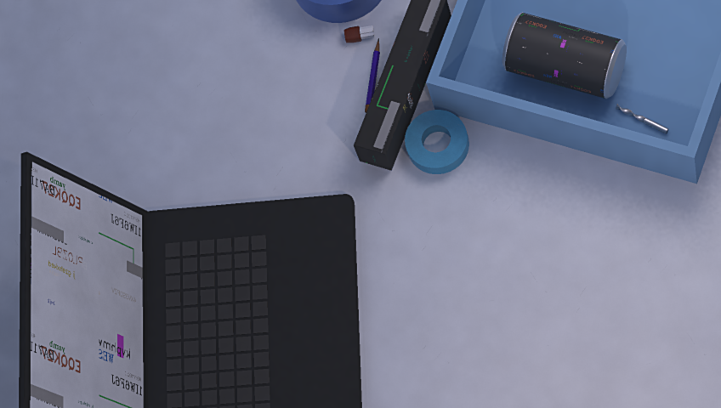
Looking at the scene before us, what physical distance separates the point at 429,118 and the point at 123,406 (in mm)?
457

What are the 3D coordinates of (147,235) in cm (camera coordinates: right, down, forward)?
(-23.2, 3.4, 312.4)

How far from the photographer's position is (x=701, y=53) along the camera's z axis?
10.217 ft

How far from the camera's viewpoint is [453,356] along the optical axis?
303.5 centimetres

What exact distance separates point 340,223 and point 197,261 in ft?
0.526

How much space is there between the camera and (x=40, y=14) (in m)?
3.253

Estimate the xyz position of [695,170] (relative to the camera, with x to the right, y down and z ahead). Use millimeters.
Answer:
(353, -35, 3028)

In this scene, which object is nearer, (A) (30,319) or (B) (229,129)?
(A) (30,319)

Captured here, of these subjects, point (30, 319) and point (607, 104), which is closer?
point (30, 319)

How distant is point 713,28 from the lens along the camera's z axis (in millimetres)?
3122

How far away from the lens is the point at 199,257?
3106mm

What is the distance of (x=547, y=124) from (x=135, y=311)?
19.06 inches

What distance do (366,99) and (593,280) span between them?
0.331 meters

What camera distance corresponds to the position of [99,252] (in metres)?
3.039

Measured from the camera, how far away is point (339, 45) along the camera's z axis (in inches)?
125.37

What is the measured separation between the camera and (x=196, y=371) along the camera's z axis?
10.034ft
